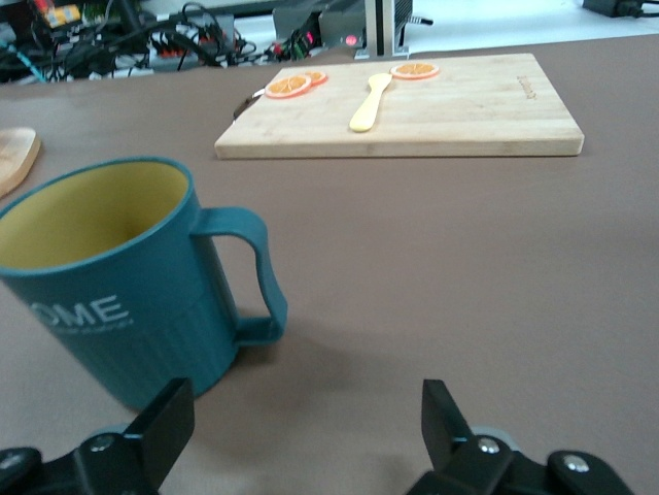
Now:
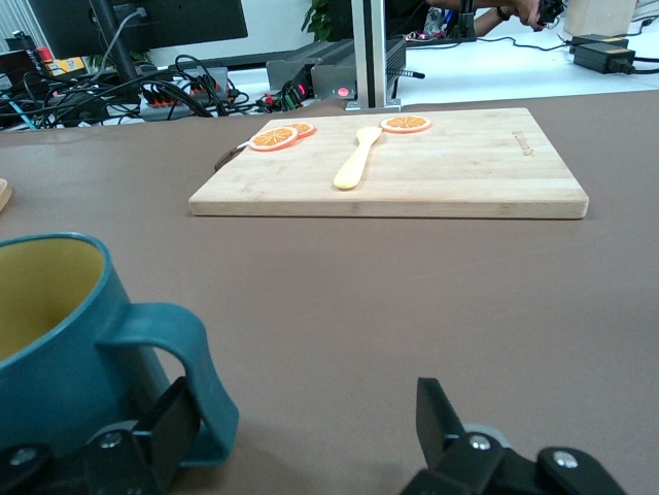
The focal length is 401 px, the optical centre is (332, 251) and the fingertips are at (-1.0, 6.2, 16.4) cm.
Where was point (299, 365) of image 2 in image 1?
[328, 276]
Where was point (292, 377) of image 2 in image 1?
[323, 285]
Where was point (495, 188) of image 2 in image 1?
[499, 128]
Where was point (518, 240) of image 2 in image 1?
[518, 175]
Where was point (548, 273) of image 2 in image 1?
[544, 201]
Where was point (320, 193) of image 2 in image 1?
[337, 135]
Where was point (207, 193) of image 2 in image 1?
[231, 137]
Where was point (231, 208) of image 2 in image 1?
[254, 151]
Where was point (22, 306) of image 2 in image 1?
[106, 217]
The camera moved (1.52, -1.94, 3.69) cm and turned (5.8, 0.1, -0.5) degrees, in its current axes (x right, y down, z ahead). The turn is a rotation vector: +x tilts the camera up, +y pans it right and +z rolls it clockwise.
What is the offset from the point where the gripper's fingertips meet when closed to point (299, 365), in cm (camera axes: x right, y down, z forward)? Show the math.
Match in image 1: (328, 276)
Lens distortion: small
Corrected for the turn = (328, 276) rotated by (-5.8, -0.1, 0.5) degrees = (327, 317)
Disparity in y = 317 - 365 = -48 px
Pixels from centre = 317 - 251 = 66 px
Depth = (focal length * move down - pixels from centre * move ahead) / disparity = (401 * (-1.94) - 66 * 3.69) / (-48) = (-777.94 - 243.54) / (-48) = -1021.48 / (-48) = 21.3 cm
Right of the camera = (x - centre x) * depth / focal length = (299 - 332) * 21.3 / 401 = -1.8 cm
Down from the camera = (y - centre y) * depth / focal length = (365 - 251) * 21.3 / 401 = 6.1 cm
From the fingertips = (right, down, depth) - fingertips = (-1.8, 6.1, 21.3) - (-1.0, 6.2, 16.4) = (-0.8, -0.1, 4.9) cm
Between the fingers? no
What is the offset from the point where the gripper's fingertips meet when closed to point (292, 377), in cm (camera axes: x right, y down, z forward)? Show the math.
Match in image 1: (323, 285)
Lens distortion: small
Corrected for the turn = (323, 285) rotated by (-5.8, -0.1, 0.5) degrees = (322, 326)
Disparity in y = 326 - 377 = -51 px
Pixels from centre = 326 - 251 = 75 px
Depth = (focal length * move down - pixels from centre * move ahead) / disparity = (401 * (-1.94) - 75 * 3.69) / (-51) = (-777.94 - 276.75) / (-51) = -1054.69 / (-51) = 20.7 cm
Right of the camera = (x - centre x) * depth / focal length = (292 - 332) * 20.7 / 401 = -2.1 cm
Down from the camera = (y - centre y) * depth / focal length = (377 - 251) * 20.7 / 401 = 6.5 cm
From the fingertips = (right, down, depth) - fingertips = (-2.1, 6.5, 20.7) - (-1.0, 6.2, 16.4) = (-1.1, 0.3, 4.3) cm
Between the fingers? no
